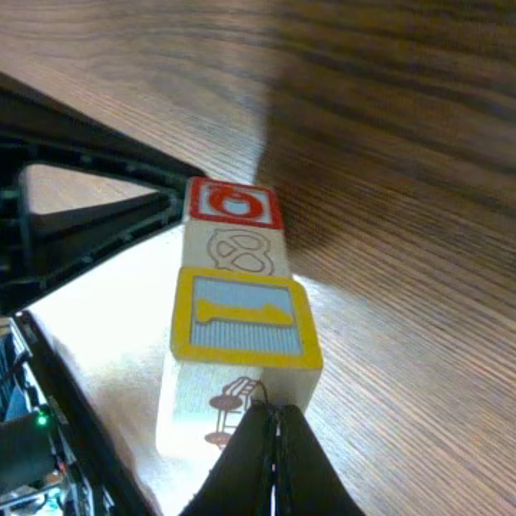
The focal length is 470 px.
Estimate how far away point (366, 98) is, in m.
0.128
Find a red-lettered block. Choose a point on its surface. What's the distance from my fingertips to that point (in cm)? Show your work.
Where the fingertips would meet: at (270, 427), depth ≈ 9.5 cm
Red-lettered block: at (222, 201), depth ≈ 14.5 cm
Ahead = object depth - fingertip depth = 14.5 - 9.5 = 5.0 cm
Right of the fingertips ≈ -1.5 cm
Down from the fingertips ≈ -5.2 cm
Total distance = √(ahead² + right² + down²) = √(5.0² + (-1.5)² + (-5.2)²) = 7.4 cm
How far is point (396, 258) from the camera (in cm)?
13.1
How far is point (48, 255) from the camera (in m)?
0.155
